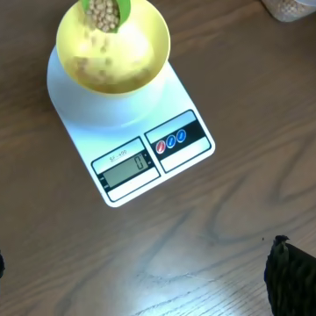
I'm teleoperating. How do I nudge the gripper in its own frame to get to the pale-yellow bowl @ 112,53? left by 2.8 centimetres, up by 3.6 centimetres and forward by 28.4 centimetres
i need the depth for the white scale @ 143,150 approximately 34.4 centimetres
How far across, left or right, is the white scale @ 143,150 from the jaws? right by 0.8 centimetres
